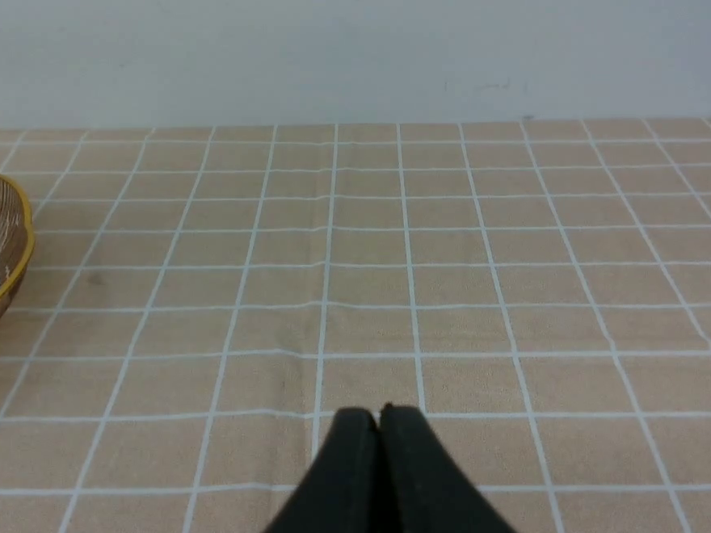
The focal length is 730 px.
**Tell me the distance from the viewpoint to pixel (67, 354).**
0.360 metres

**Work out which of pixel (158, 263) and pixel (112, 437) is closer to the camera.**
pixel (112, 437)

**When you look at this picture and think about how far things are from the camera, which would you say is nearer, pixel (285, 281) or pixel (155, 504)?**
pixel (155, 504)

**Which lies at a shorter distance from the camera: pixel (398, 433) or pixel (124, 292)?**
pixel (398, 433)

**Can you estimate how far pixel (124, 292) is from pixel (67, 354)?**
0.052 metres

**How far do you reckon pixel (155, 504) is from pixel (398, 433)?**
0.215 metres

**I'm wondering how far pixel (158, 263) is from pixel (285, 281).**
0.077 metres

